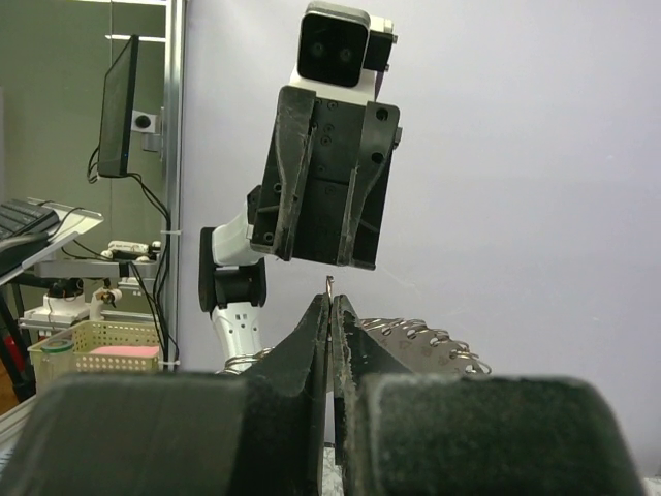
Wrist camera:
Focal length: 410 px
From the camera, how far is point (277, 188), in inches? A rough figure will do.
9

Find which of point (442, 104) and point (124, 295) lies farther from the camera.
point (124, 295)

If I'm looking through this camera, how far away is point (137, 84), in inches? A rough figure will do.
30

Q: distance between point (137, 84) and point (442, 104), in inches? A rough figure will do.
22

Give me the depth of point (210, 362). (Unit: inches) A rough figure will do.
32

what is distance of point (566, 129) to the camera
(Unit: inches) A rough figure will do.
28

